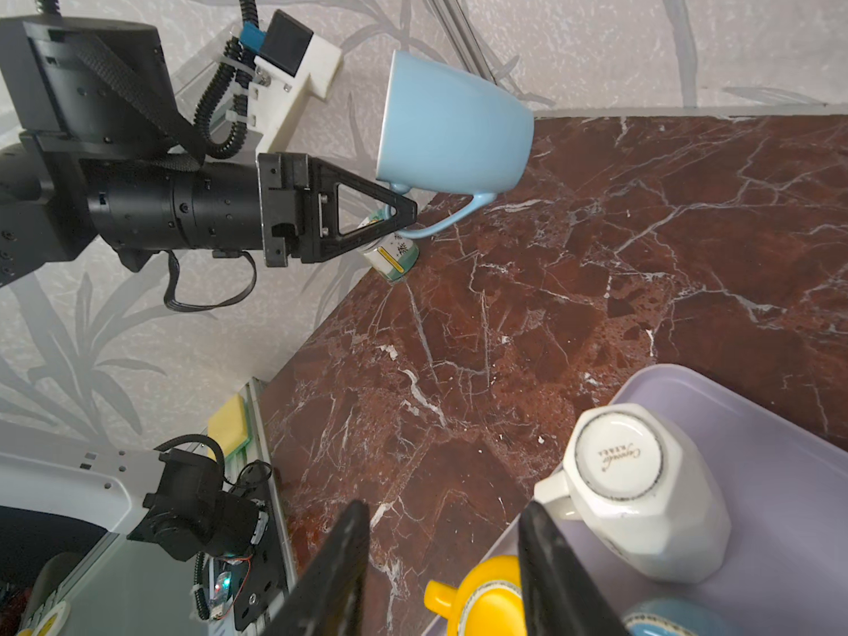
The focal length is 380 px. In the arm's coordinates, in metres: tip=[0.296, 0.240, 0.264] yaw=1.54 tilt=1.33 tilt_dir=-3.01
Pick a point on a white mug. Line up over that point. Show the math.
White mug: at (632, 483)
Spot straight below the gripper: below the picture
Gap right in the picture ≈ 0.032 m
Gap up in the picture ≈ 0.048 m
Picture right, in the arm's axes = (cos(yaw), sin(yaw)) = (cos(1.54), sin(1.54)) = (0.031, 1.000)
Picture up, in the arm's axes = (-sin(yaw), cos(yaw)) = (-1.000, 0.031)
Move = gap right * picture right + gap up * picture up = 0.032 * (0.031, 1.000) + 0.048 * (-1.000, 0.031) = (-0.047, 0.033) m
Target = tip + move = (0.296, 0.240) + (-0.047, 0.033) = (0.249, 0.273) m
Distance to move = sqrt((-0.047)^2 + 0.033^2) = 0.057 m
Already lined up (within 0.02 m)? 0.057 >= 0.02, so no
